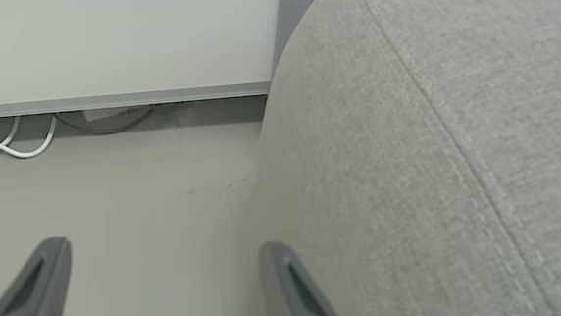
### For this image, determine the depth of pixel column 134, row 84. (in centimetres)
65.5 centimetres

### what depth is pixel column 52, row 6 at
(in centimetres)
55.9 centimetres

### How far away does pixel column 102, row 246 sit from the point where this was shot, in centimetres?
55.0 centimetres

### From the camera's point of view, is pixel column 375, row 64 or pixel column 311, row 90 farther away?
pixel column 311, row 90

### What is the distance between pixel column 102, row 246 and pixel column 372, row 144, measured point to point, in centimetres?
42.4 centimetres

